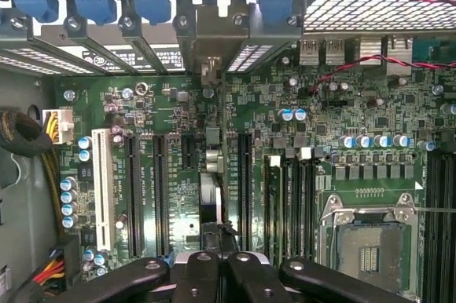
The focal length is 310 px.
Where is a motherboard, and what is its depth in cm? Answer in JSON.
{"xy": [322, 176], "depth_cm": 23.0}
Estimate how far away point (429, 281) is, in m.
0.237
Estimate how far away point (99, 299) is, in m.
0.081
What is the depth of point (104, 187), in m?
0.215
